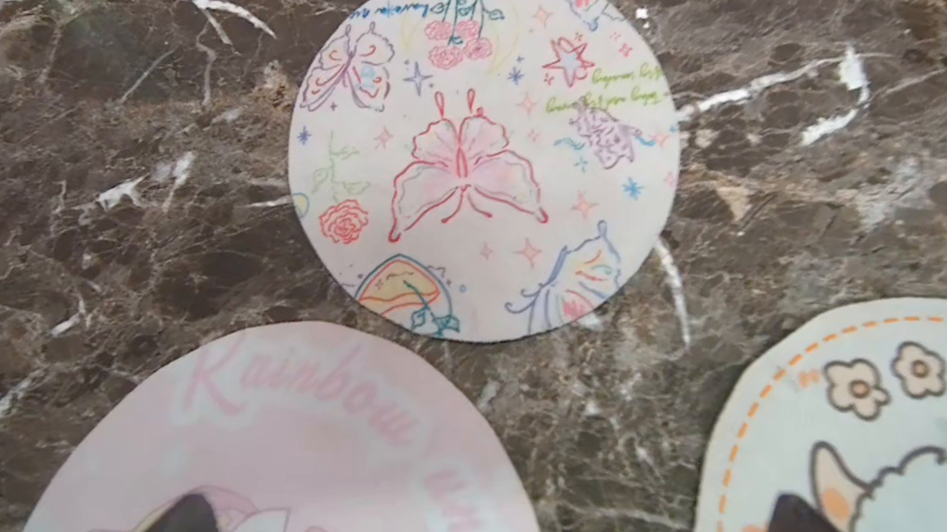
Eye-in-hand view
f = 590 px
Query: In the wrist camera image, does the butterfly coaster located at <483, 155> need to be moved right or left to be at the pink unicorn coaster located at <305, 488>?
Result: Left.
Query: To drag the butterfly coaster located at <483, 155> across to the pink unicorn coaster located at <305, 488>, does it go up or down in the image?
Result: Down.
